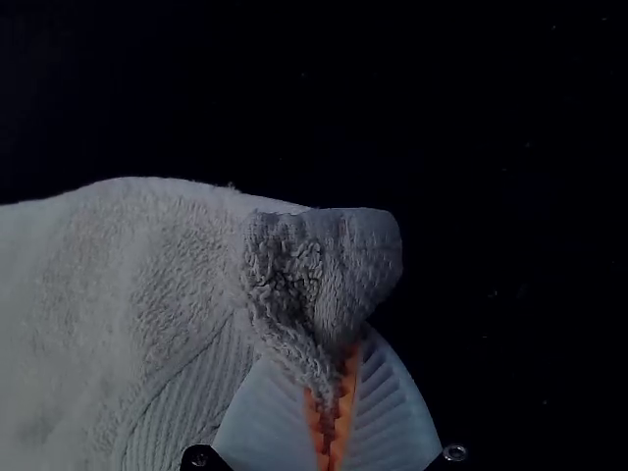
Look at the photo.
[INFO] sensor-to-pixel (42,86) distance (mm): 282
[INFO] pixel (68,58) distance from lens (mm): 275
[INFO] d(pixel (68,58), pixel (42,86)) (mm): 26
